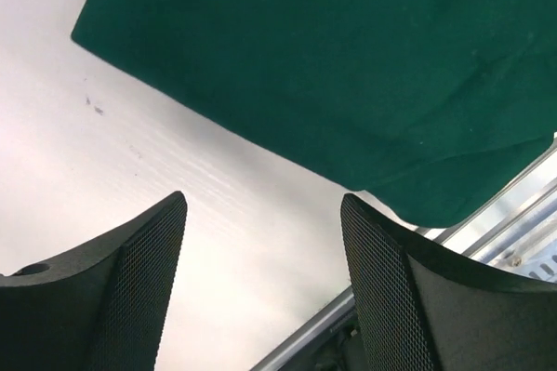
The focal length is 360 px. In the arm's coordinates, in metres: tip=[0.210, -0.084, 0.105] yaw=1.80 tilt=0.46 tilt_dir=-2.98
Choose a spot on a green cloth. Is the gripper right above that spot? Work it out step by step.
Green cloth: at (382, 55)
Going straight down, the gripper lands at: (260, 144)
Gap right in the picture ≈ 0.063 m
Gap up in the picture ≈ 0.050 m
Picture right, in the arm's axes = (cos(yaw), sin(yaw)) = (cos(1.80), sin(1.80)) = (-0.227, 0.974)
Picture up, in the arm's axes = (-sin(yaw), cos(yaw)) = (-0.974, -0.227)
Move = gap right × picture right + gap up × picture up = 0.063 × (-0.227, 0.974) + 0.050 × (-0.974, -0.227) = (-0.063, 0.050) m
Target = tip + move = (0.210, -0.084) + (-0.063, 0.050) = (0.147, -0.034) m
Length of the move = √((-0.063)² + 0.050²) = 0.080 m
Lined up (within 0.02 m)? 0.080 ≥ 0.02, so no
